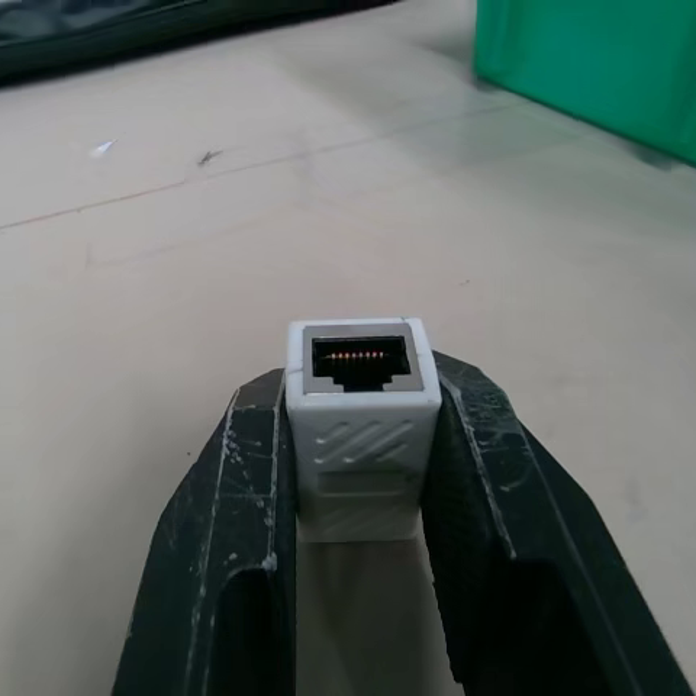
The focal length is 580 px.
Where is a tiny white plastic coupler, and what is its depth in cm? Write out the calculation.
Location: (358, 425)
Edge pixels: (293, 432), (433, 427)
Span in the image = sqrt((433 - 293)**2 + (432 - 427)**2) = 140 px
True span ~ 1.9 cm
Distance from the camera = focal length * true span / span in the image = 580 * 1.9 / 140 = 7.9 cm
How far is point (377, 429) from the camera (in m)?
0.08
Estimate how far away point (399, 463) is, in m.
0.08
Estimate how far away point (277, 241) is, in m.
0.19
